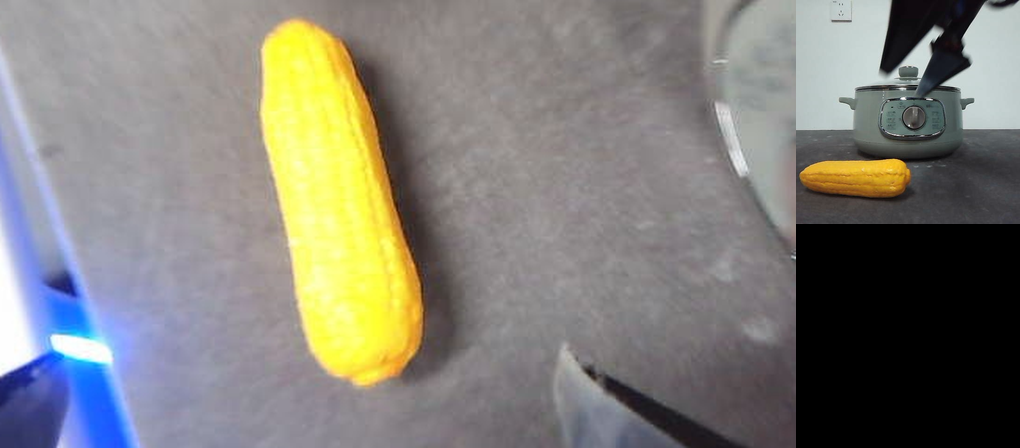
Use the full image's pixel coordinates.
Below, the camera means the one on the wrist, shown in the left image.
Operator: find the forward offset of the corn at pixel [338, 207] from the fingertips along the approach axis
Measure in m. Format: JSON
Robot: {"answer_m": 0.102}
